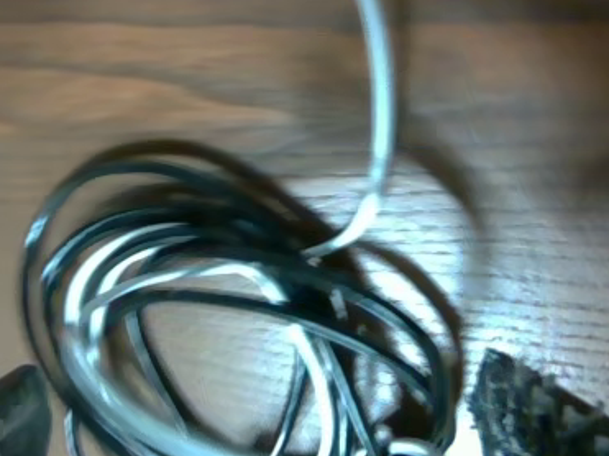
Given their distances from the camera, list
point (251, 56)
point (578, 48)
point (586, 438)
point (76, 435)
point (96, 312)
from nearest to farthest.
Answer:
point (586, 438) < point (578, 48) < point (251, 56) < point (96, 312) < point (76, 435)

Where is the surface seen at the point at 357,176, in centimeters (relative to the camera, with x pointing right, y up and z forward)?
(1.3, 1.3, 13.8)

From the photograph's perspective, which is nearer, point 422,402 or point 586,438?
point 586,438

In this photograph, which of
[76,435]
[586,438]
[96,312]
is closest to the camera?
[586,438]

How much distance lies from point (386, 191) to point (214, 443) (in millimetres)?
114

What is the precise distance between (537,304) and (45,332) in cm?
17.4

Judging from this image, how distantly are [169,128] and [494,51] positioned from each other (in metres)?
0.09

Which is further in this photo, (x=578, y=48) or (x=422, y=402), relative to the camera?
(x=422, y=402)

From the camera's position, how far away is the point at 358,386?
0.521ft

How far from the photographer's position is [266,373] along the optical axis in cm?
17.0

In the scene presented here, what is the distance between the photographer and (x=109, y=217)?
0.17 metres

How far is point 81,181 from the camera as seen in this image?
17.1 cm

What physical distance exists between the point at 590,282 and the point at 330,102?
2.86 inches

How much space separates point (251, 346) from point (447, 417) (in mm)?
60

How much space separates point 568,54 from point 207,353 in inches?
5.17

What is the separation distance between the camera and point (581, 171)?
0.12 metres

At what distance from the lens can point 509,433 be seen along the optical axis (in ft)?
0.27

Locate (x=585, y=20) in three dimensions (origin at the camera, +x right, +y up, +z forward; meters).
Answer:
(0.055, 0.041, 0.111)

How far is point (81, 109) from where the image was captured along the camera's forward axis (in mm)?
161

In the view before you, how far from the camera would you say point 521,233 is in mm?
129

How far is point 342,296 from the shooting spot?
5.79 inches

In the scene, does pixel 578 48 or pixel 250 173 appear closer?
pixel 578 48

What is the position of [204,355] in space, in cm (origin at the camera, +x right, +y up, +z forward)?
(-3.4, -4.3, 17.7)
